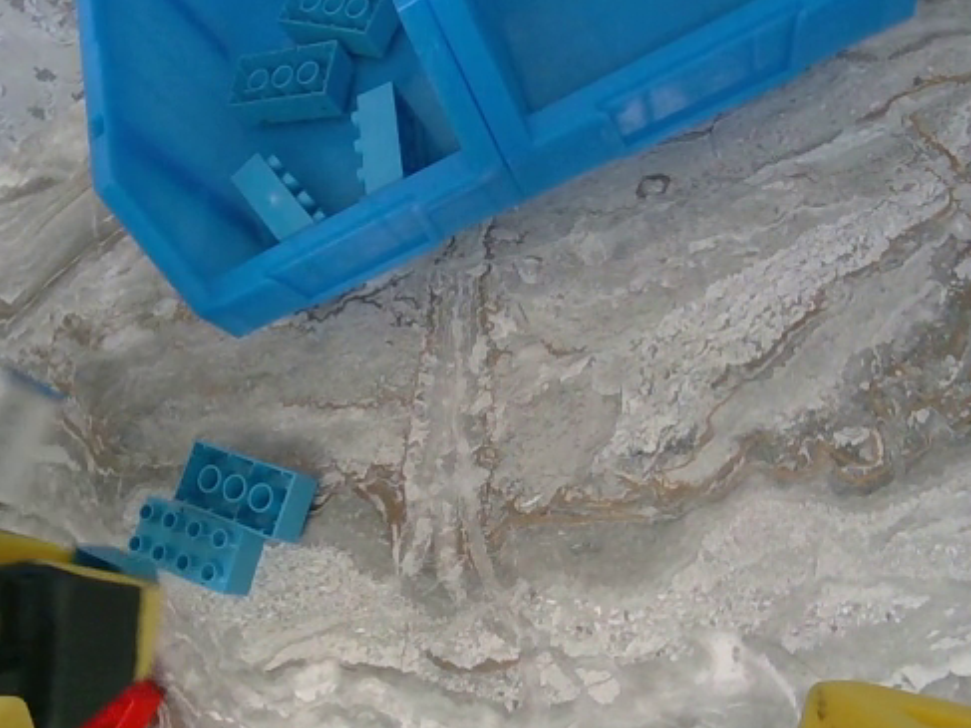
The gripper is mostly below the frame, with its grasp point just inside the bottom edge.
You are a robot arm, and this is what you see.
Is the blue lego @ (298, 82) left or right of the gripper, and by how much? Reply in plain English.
About 5.9 centimetres left.

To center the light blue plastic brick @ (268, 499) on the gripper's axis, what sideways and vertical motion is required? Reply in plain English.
You'd move 6.5 centimetres left and 11.0 centimetres down.

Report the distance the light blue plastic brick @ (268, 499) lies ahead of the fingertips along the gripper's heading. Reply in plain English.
24.4 centimetres or so.

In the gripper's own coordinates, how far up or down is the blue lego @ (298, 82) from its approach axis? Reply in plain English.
Looks like 6.4 centimetres up.

